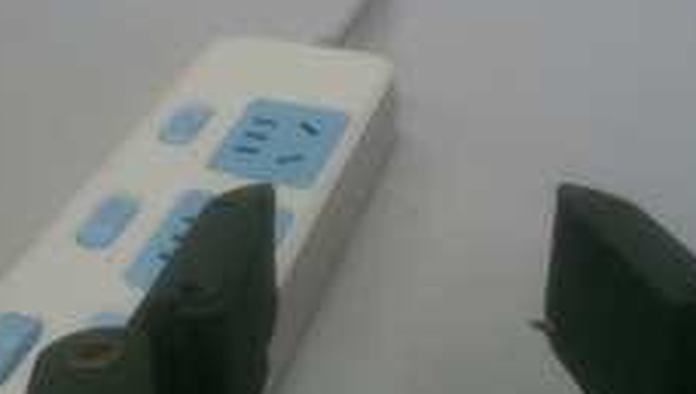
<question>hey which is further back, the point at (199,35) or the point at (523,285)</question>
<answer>the point at (199,35)</answer>
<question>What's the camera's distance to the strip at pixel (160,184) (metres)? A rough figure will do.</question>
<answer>0.19m</answer>
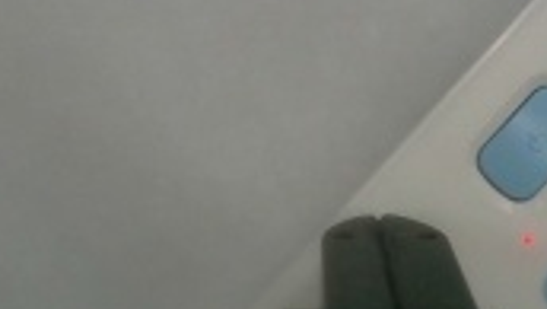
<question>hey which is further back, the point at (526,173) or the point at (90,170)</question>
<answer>the point at (90,170)</answer>
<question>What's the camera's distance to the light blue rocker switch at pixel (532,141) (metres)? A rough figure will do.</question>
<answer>0.11m</answer>
